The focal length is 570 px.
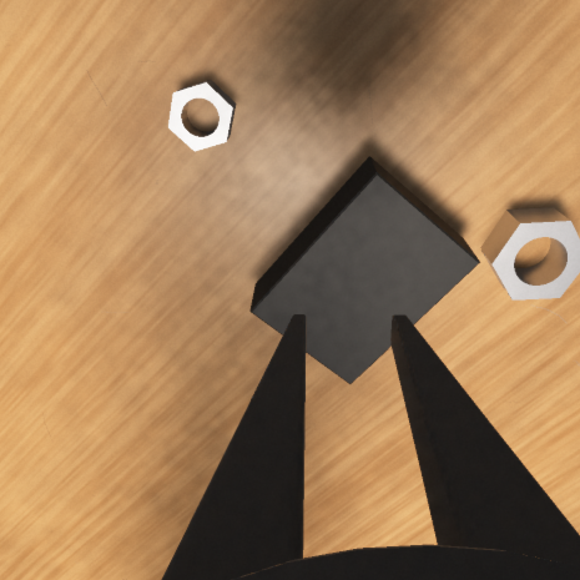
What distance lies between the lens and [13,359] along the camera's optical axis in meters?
0.317

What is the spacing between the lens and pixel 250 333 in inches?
12.01

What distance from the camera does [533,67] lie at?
24.4 centimetres

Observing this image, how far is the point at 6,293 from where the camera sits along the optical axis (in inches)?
11.77

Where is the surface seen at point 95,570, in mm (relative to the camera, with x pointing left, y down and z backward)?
(130, 188, -387)

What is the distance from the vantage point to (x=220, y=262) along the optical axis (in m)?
0.288

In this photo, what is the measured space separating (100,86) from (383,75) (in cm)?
12.5

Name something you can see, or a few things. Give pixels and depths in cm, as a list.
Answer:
- box [362,271]: 25.3 cm
- nut [185,124]: 24.9 cm

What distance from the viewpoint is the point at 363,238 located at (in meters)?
0.246

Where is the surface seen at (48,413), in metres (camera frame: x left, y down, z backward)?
(0.139, 0.071, -0.332)

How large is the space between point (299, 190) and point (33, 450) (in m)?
0.226

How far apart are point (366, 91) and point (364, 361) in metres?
0.124

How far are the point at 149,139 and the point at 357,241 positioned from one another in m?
0.107

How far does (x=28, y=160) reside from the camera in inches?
10.55

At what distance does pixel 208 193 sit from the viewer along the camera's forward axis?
0.894 ft
